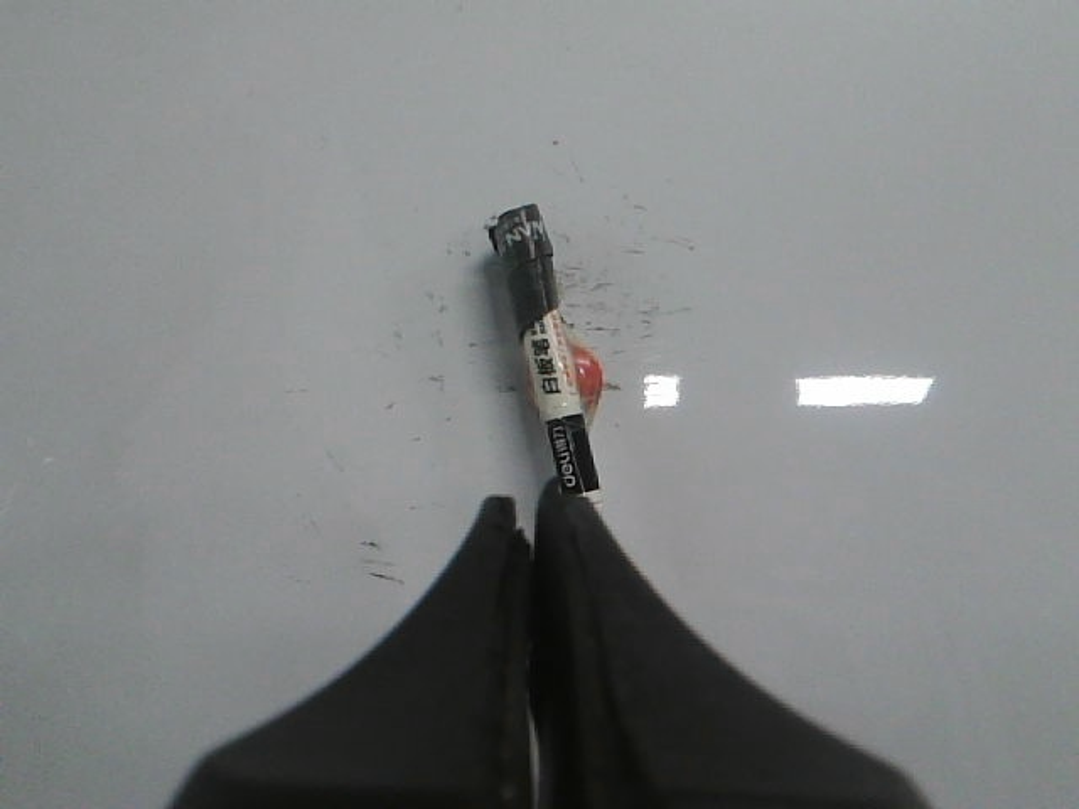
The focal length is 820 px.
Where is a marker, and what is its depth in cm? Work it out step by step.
Location: (518, 231)
Edges: (526, 364), (573, 351)
Apparent span = √((573 - 526)² + (364 - 351)²) = 49 px
Real span ≈ 1.8 cm
Depth = focal length × real span / apparent span = 820 × 1.8 / 49 = 30.1 cm
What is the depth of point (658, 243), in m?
0.320
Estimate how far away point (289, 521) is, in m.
0.318
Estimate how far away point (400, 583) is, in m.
0.315
